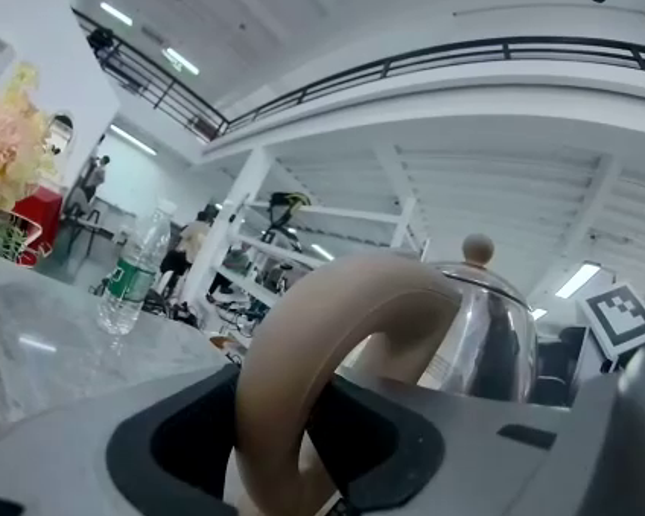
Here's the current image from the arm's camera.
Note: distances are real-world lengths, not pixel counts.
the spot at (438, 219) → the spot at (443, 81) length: 2.12m
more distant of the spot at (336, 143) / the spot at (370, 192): the spot at (370, 192)
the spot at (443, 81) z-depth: 1.40m
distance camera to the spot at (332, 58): 3.52m
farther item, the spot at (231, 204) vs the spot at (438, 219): the spot at (438, 219)
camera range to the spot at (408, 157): 2.39m
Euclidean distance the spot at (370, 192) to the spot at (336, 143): 1.35m
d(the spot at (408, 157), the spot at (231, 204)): 2.09m
